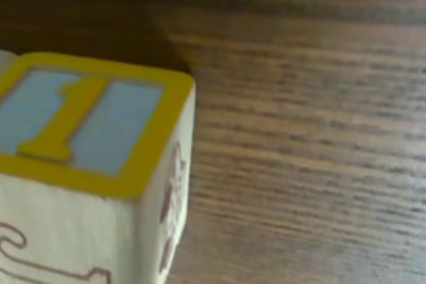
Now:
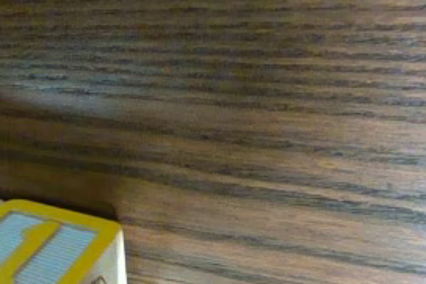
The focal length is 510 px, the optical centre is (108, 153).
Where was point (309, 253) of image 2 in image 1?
out of view
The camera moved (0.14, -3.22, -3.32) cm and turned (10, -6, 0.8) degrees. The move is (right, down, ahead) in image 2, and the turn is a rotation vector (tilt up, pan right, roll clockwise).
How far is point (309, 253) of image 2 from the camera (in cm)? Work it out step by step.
Match in image 1: out of view, so can't triangulate
Depth ≈ 9.2 cm
